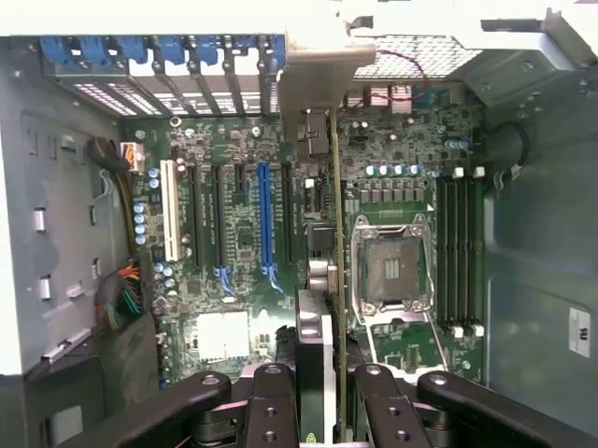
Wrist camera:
**To end up at the CPU socket @ x=391, y=256, should the motherboard @ x=229, y=198 be nudged left or right?
[a] right
[b] left**
a

**Do you think the CPU socket @ x=391, y=256 is narrow enough for the gripper fingers if they open to 14 cm?
[a] No
[b] Yes**
b

